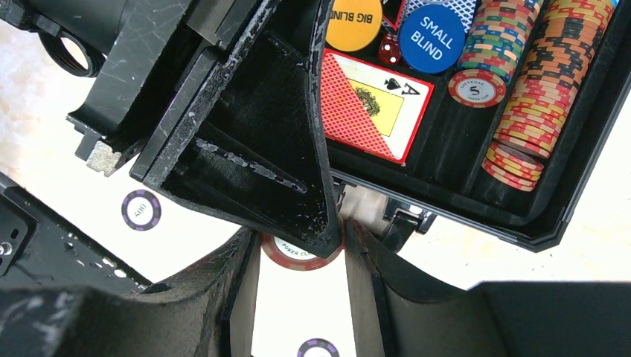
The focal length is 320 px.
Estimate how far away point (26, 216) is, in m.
0.319
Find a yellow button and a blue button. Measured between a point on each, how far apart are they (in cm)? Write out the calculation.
Yellow button: at (356, 14), depth ≈ 23.7 cm
Blue button: at (432, 30), depth ≈ 23.5 cm
Difference across the image ≈ 5.8 cm
Depth difference = 23.7 − 23.5 = 0.2 cm
Total distance = √(difference across the image² + depth difference²) = √(5.8² + 0.2²) = 5.8 cm
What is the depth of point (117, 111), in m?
0.084
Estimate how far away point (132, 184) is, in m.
0.307
